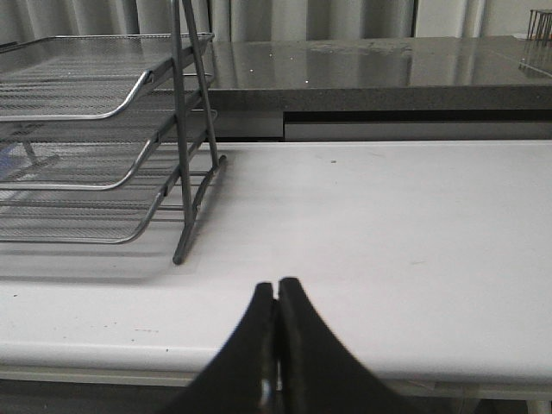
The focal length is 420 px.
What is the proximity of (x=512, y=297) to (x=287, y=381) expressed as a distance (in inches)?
14.29

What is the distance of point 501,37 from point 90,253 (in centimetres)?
118.0

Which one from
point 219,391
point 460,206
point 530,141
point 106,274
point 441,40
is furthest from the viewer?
point 441,40

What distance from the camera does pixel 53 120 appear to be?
0.365 m

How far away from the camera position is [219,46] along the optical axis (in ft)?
3.812

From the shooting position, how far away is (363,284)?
40.1 cm

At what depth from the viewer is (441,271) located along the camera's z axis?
0.415 m

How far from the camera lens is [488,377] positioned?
0.317m

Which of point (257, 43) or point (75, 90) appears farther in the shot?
point (257, 43)

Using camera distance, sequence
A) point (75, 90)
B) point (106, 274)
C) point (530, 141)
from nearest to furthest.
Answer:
point (106, 274), point (75, 90), point (530, 141)

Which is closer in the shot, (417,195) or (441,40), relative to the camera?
(417,195)

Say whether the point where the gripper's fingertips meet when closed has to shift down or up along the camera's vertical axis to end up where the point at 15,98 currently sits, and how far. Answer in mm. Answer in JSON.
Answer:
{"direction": "up", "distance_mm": 135}

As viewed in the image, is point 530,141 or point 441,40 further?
point 441,40

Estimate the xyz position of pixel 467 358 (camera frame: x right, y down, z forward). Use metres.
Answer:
(0.146, 0.122, 0.323)

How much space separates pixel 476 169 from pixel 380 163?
0.133 m

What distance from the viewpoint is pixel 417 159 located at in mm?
656

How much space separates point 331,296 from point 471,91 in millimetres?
459

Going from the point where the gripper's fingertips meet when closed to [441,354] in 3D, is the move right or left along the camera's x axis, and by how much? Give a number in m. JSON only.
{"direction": "right", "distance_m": 0.125}

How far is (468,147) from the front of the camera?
689 millimetres

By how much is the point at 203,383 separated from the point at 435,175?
1.933 ft

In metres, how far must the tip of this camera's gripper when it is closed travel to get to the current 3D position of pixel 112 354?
0.275

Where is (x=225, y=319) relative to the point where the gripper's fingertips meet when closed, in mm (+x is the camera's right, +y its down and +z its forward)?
(-44, 73, 248)

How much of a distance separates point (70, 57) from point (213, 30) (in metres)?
0.732

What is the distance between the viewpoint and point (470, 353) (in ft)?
1.072

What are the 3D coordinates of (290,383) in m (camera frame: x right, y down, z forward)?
(0.003, 0.035, 0.080)

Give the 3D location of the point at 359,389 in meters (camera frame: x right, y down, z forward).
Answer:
(0.013, 0.029, 0.065)

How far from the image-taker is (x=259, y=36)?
4.256ft
